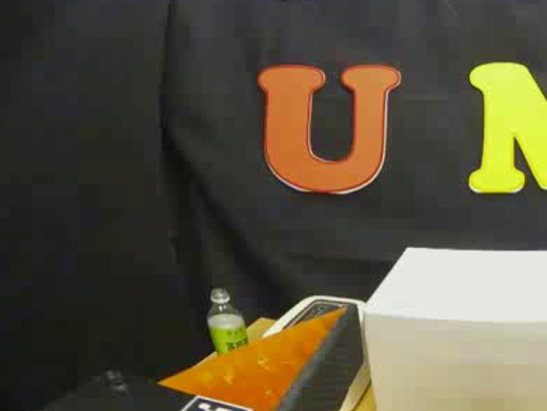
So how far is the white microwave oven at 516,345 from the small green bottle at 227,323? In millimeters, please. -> 423
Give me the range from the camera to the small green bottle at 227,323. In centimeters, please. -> 69.9
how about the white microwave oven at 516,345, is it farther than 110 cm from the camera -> No.
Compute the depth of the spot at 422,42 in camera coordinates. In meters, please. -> 0.817
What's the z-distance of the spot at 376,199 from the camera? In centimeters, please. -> 89.9
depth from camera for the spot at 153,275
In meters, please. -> 1.035
